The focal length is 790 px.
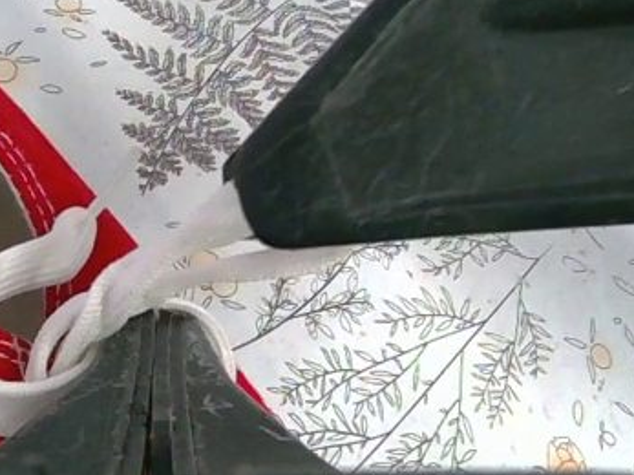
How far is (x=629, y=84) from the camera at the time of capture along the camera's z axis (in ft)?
0.30

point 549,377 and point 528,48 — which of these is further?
point 549,377

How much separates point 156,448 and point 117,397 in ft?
0.05

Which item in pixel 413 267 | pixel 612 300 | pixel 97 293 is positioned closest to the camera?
pixel 97 293

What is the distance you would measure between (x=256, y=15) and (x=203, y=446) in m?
0.21

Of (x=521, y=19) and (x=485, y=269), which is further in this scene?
(x=485, y=269)

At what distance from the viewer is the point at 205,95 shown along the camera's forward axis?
24.5cm

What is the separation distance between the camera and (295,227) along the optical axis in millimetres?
90

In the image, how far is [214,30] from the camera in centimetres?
25.7

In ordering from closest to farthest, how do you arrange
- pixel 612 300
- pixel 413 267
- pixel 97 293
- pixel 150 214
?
pixel 97 293
pixel 150 214
pixel 413 267
pixel 612 300

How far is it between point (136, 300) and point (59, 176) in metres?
0.04

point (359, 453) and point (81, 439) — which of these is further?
point (359, 453)

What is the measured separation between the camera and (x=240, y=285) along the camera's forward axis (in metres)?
0.23

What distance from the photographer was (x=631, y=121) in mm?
92

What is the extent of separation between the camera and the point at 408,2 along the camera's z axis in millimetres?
89

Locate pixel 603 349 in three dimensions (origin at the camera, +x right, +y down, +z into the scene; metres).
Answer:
(0.098, 0.039, 0.295)

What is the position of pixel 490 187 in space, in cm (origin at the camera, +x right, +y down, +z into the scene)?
(1.9, -0.6, 9.2)

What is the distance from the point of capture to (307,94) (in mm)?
90

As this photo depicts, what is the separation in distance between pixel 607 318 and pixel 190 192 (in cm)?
16.2

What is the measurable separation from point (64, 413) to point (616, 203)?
66mm

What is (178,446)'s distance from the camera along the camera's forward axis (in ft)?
0.27

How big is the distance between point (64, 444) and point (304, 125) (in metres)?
0.04

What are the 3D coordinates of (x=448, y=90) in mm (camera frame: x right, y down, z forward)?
(14, -16, 90)
